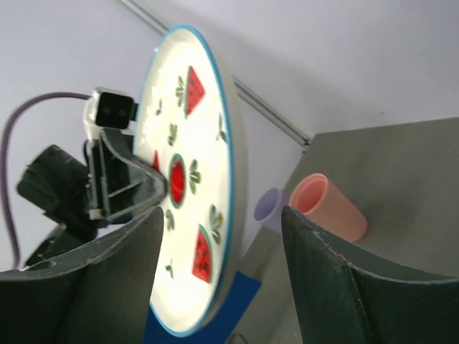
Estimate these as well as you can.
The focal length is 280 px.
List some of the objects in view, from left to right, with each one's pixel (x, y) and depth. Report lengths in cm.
blue flat board: [244, 289]; 65.8 cm
purple cup: [267, 211]; 61.8 cm
pink cup: [315, 196]; 52.6 cm

